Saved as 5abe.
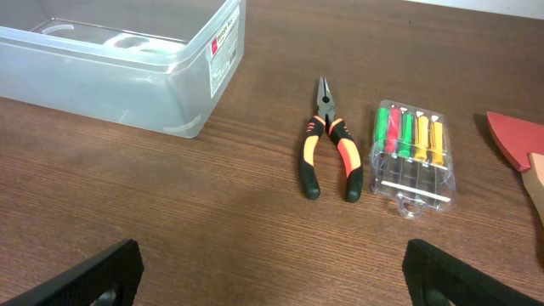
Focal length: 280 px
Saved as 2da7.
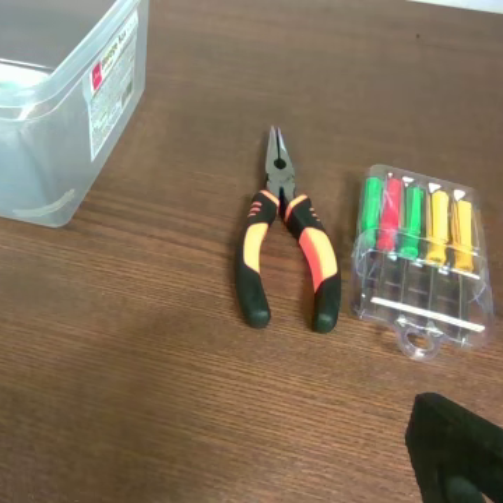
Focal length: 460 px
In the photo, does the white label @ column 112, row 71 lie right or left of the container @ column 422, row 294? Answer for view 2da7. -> left
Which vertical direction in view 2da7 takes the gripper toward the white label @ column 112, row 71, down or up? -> up
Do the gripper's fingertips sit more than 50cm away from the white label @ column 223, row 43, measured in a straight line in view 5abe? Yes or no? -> no
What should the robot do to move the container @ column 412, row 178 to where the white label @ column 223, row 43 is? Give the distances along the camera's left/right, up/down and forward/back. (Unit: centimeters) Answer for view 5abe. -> left by 16.9cm, then up by 12.7cm, then forward by 2.3cm
